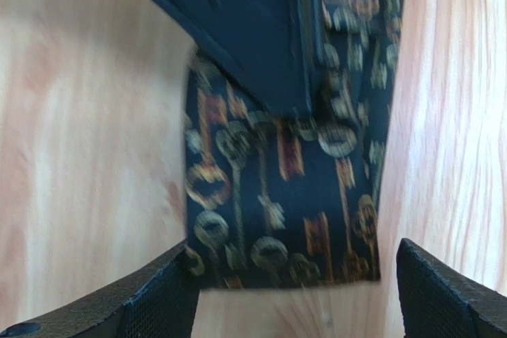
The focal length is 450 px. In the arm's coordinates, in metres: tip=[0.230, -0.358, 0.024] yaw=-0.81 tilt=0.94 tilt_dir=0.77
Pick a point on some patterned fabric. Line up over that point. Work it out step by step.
Patterned fabric: pixel (283, 175)
Spot straight below the gripper: (298, 252)
Offset right in the image ≈ -0.004 m
Offset up in the image ≈ 0.025 m
Image right, in the arm's axes = (cos(yaw), sin(yaw)) = (cos(-0.81), sin(-0.81)) = (0.689, -0.724)
Image up, in the arm's axes = (-sin(yaw), cos(yaw)) = (0.724, 0.689)
Move = offset right * image right + offset up * image up = -0.004 * (0.689, -0.724) + 0.025 * (0.724, 0.689) = (0.015, 0.020) m
Target = tip + move = (0.230, -0.358) + (0.015, 0.020) = (0.245, -0.338) m
Length of the move = sqrt(0.015^2 + 0.020^2) = 0.025 m
Lined up already (within 0.02 m)? 0.025 >= 0.02, so no
